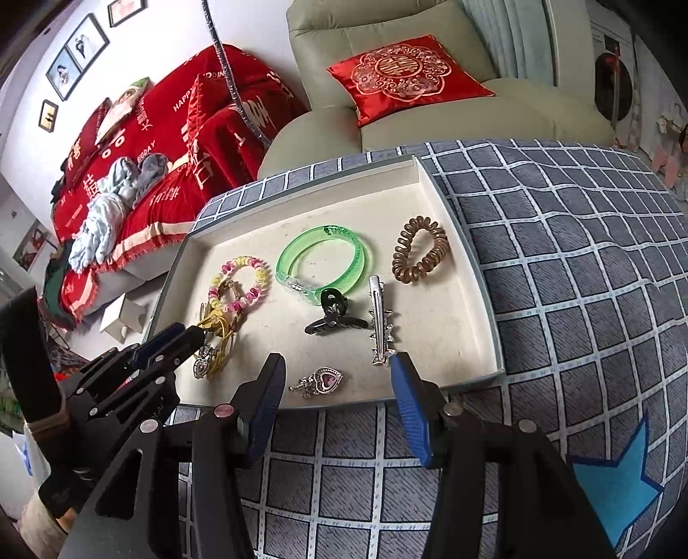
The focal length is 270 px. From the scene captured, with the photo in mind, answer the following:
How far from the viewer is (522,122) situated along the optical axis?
0.391m

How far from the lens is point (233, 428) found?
0.072 m

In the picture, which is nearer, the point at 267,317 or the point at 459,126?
the point at 267,317

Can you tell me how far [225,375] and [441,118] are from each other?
64.7 cm

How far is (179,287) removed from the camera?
0.270 meters

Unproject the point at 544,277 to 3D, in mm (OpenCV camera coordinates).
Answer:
(154, -12, 152)

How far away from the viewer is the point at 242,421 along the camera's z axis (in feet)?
0.239

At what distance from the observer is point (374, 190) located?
0.253 m

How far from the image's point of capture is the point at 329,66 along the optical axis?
2.303 feet

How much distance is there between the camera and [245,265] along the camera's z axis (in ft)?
0.850

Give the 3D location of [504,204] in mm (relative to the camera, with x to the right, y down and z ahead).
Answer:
(153, -82, 197)

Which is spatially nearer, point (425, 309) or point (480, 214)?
point (425, 309)

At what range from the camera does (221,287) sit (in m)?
0.246

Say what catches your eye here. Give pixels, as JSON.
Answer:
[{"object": "green bangle", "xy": [323, 262]}, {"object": "grey checked ottoman", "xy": [581, 280]}]

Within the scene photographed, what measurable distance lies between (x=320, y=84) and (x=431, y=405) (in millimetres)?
1063

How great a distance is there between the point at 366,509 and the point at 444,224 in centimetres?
20.7

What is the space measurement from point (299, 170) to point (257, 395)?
1.070 ft

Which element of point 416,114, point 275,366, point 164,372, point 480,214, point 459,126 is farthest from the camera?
point 416,114
